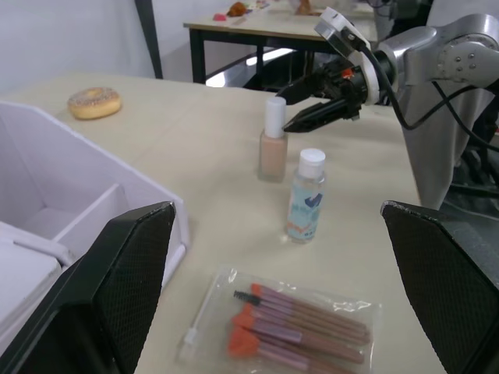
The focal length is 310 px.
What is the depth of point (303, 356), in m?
0.233
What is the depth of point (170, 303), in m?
0.274
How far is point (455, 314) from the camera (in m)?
0.066
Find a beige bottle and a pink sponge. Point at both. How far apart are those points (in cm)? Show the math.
Beige bottle: pixel (273, 139), depth: about 37.7 cm
Pink sponge: pixel (219, 17), depth: about 126.7 cm
Difference in the image plane: about 66.0 cm
Depth difference = 126.7 - 37.7 = 89.0 cm
Distance = sqrt(difference in the image plane^2 + depth difference^2) = sqrt(66.0^2 + 89.0^2) = 110.8 cm
